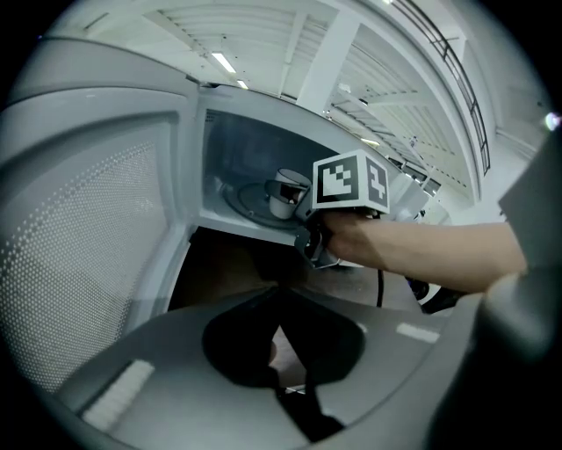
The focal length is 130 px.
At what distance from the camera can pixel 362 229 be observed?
5.60 inches

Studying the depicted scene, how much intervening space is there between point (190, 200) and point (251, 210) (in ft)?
0.391

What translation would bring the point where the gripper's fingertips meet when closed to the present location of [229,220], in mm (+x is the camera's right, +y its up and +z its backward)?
(-101, 63, -128)

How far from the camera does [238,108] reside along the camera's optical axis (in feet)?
0.410

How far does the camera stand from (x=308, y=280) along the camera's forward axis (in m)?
0.267

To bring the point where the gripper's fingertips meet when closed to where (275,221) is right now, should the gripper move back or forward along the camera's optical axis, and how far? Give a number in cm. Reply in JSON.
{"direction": "forward", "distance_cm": 15.8}

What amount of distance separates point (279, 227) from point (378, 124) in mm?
1762

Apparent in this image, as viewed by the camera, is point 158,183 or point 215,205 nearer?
point 158,183

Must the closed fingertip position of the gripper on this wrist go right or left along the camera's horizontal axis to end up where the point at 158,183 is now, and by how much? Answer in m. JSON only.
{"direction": "left", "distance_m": 0.136}

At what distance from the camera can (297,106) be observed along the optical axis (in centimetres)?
12.7

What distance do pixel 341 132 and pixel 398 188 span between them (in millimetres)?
144

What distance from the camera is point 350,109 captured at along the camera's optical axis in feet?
3.585

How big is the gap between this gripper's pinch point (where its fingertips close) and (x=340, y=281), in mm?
245

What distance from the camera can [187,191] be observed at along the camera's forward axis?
171 mm

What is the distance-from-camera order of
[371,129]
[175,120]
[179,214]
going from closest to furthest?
[175,120], [179,214], [371,129]

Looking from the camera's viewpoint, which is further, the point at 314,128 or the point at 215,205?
the point at 215,205

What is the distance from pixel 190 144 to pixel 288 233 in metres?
0.216

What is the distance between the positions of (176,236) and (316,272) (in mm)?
284

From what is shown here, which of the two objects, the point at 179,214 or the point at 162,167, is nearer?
the point at 162,167

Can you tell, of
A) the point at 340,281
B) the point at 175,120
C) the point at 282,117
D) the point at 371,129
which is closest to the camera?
the point at 175,120

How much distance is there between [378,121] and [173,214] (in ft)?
5.902

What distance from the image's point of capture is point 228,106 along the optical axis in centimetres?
12.3

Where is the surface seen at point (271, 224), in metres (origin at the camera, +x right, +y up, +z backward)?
(-0.015, 0.001, -0.257)

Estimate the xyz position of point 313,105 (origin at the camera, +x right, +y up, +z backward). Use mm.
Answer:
(276, 956, -830)

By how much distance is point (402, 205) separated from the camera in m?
0.191

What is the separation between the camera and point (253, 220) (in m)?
0.253

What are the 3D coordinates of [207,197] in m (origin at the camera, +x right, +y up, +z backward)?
(-0.152, 0.059, -0.258)
